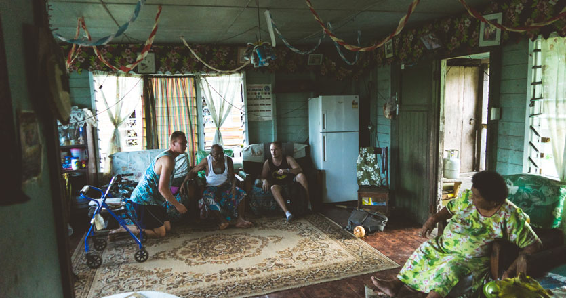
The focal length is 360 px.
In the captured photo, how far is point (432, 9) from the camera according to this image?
12.3 ft

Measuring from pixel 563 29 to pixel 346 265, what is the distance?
8.76 ft

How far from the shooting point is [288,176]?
525cm

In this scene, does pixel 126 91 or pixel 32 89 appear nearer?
pixel 32 89

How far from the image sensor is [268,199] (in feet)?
16.8

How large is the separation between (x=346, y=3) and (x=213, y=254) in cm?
287

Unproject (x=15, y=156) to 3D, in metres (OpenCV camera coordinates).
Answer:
(-0.79, 0.02, 1.05)

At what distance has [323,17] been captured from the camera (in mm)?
4055

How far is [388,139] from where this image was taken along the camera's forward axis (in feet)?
17.5

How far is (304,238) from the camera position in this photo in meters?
4.18

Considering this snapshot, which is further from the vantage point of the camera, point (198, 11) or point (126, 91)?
point (126, 91)

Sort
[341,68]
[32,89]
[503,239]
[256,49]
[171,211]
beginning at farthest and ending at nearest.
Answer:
1. [341,68]
2. [171,211]
3. [256,49]
4. [503,239]
5. [32,89]

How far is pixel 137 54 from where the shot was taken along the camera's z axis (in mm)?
5355

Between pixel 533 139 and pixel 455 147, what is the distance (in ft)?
13.2

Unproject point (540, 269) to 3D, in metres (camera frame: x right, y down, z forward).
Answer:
(1.53, 0.72, 2.12)

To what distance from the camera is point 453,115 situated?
7.02 metres

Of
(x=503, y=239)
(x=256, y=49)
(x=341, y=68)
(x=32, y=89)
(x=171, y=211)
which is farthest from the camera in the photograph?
(x=341, y=68)

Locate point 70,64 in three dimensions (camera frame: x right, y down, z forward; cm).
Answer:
(-251, -100, 422)

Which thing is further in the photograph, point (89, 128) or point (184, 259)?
point (89, 128)

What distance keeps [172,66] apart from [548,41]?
4675 mm

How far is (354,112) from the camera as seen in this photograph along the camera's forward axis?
221 inches

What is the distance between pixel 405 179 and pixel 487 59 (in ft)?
11.2

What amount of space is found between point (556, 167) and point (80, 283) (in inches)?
166
